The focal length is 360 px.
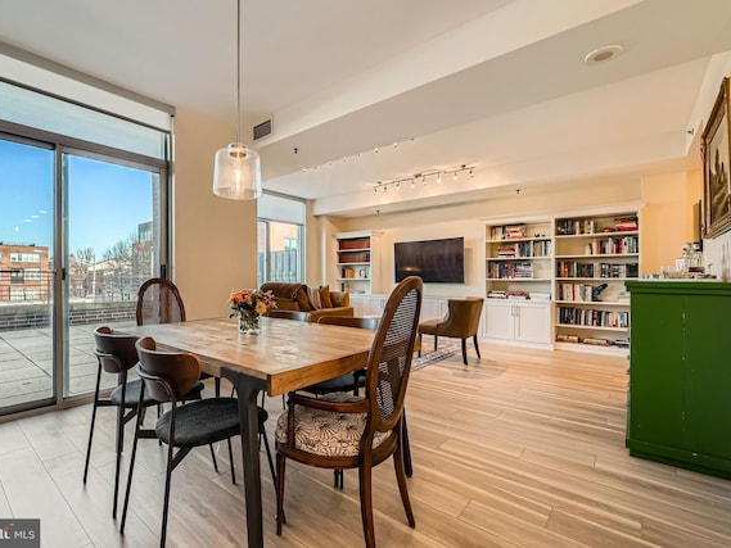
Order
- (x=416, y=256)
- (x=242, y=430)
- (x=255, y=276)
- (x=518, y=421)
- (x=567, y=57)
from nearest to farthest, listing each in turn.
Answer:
(x=242, y=430), (x=567, y=57), (x=518, y=421), (x=255, y=276), (x=416, y=256)

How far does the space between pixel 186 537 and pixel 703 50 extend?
3.67m

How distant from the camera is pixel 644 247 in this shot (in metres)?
4.74

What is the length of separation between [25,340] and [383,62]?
3.61 meters

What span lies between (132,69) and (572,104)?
12.5 feet

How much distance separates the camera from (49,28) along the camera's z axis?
2.37m

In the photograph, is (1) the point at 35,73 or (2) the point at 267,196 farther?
(2) the point at 267,196

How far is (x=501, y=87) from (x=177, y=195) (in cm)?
303

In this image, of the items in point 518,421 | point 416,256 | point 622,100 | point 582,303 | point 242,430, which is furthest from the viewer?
point 416,256

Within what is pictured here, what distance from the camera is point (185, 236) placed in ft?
11.8

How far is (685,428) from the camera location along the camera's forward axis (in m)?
2.06

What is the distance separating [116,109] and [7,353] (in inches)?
88.1

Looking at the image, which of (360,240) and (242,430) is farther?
(360,240)

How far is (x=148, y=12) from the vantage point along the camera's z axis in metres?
2.22

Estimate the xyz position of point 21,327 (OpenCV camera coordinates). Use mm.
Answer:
(-2750, 431, 2853)

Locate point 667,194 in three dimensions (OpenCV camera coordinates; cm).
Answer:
(387, -102, 465)

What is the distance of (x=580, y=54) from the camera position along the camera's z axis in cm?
216

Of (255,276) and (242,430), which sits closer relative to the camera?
(242,430)

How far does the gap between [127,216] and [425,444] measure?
334 cm

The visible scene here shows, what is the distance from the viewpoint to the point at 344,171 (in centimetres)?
554

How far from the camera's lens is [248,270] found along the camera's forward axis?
13.6 feet

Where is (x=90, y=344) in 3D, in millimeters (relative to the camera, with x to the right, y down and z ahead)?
(-2485, 639, 3234)

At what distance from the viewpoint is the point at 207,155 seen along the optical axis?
3.74 m
